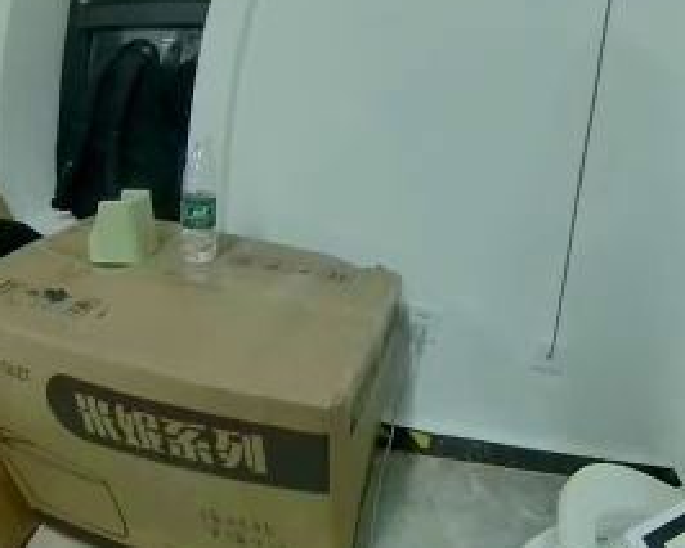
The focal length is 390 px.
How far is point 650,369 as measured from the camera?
0.763m

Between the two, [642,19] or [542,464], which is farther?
[542,464]

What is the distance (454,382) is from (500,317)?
0.726 ft

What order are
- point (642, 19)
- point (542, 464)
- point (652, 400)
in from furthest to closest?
point (542, 464)
point (652, 400)
point (642, 19)

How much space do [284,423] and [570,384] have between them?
770mm

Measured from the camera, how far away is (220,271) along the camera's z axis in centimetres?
76.1

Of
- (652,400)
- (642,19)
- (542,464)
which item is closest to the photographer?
(642,19)

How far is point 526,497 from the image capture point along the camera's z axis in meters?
0.858

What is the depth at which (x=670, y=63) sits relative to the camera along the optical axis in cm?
59.3

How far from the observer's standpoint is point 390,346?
790 mm

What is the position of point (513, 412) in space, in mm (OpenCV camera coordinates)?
(440, 371, 935)

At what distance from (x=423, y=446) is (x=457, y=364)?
0.916 feet

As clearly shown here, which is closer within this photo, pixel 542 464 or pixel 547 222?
pixel 547 222

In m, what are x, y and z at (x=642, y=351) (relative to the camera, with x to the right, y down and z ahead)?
(0.729, 0.168, 0.759)

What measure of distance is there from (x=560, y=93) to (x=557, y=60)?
0.225ft

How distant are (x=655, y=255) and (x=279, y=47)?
0.948 metres

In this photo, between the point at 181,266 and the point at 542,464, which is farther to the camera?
the point at 542,464

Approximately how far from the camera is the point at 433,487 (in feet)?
3.024

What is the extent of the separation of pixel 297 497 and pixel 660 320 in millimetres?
882

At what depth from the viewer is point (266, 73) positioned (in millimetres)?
902

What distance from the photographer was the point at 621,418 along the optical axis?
0.827 m

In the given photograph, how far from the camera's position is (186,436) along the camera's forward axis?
1.605 ft

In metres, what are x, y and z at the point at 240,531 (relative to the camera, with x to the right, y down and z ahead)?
(-0.192, 0.382, 0.574)
